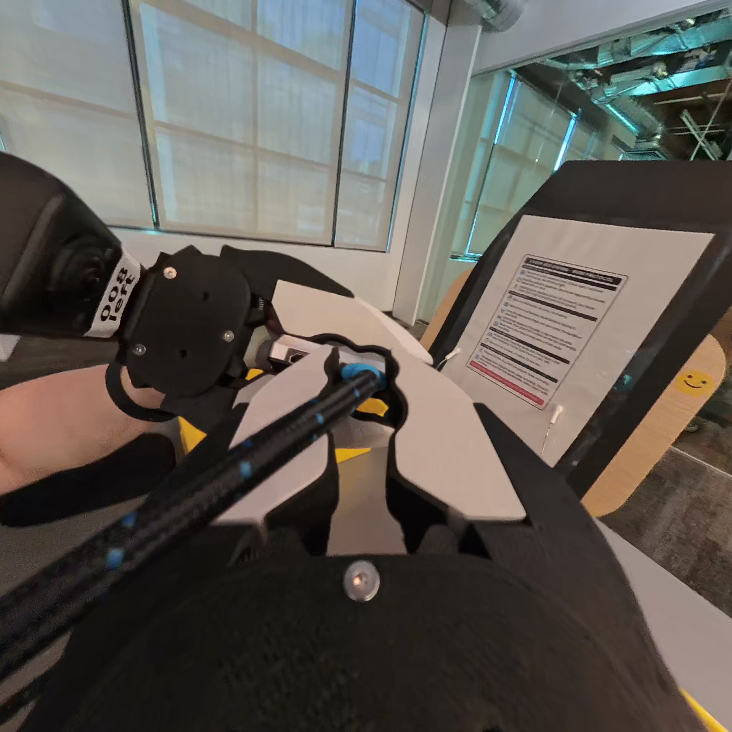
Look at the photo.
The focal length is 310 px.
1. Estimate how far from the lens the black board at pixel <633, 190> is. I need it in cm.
The black board at pixel <633, 190> sits about 40.1 centimetres away.
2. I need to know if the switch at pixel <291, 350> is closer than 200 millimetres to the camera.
Yes.
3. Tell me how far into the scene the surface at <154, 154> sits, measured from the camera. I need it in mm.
2198 millimetres or so.
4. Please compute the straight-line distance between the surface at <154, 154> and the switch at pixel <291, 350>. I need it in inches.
Roughly 115.8 inches.
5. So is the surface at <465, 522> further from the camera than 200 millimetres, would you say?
No.
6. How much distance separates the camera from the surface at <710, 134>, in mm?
It's about 3878 millimetres away.
